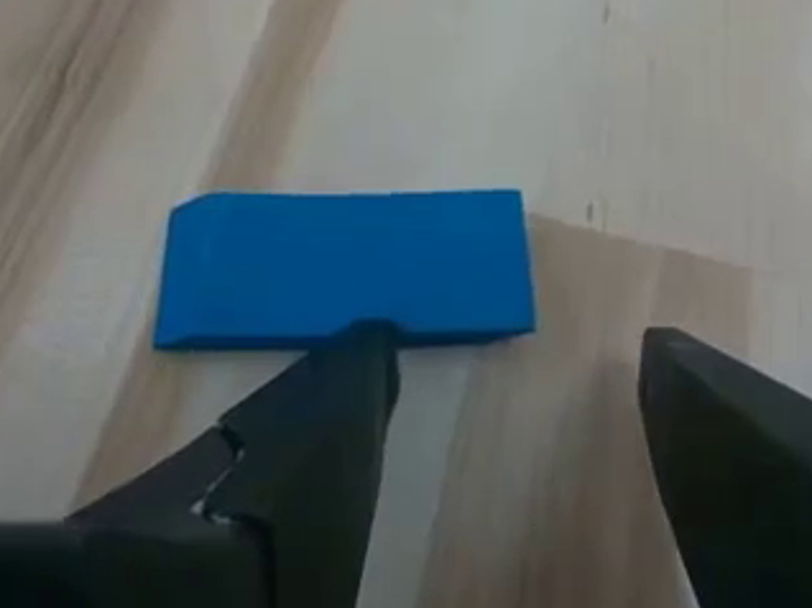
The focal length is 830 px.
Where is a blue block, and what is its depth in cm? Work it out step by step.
Location: (345, 272)
Endpoints: (163, 274), (530, 266)
Size in the image = √((530 - 163)² + (274 - 266)²) = 367 px
Physical size ≈ 4.4 cm
Distance from the camera = focal length · physical size / size in the image = 830 · 4.4 / 367 = 10.0 cm
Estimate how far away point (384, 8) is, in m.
0.120
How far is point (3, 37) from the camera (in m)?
0.113
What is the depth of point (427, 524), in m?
0.093
